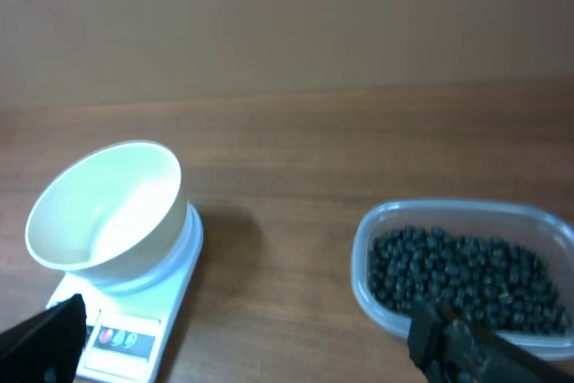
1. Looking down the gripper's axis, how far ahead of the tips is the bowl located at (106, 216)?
300 mm
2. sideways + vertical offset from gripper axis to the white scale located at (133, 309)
124 mm to the left / 185 mm down
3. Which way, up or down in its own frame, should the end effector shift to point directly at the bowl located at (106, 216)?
down
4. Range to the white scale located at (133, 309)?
352 mm
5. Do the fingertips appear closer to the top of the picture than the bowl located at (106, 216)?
no
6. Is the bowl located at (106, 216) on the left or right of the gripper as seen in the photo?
left
